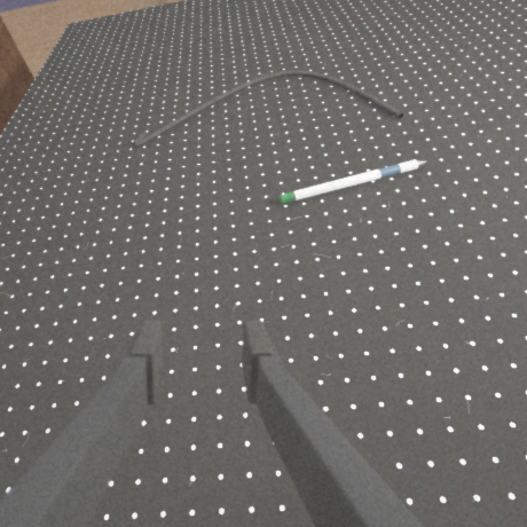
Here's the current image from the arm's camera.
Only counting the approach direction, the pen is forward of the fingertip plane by 23.5 cm.
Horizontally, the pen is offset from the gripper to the right.
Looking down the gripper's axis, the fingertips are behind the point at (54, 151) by 39.4 cm.
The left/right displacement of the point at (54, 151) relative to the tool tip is 19.0 cm to the left.
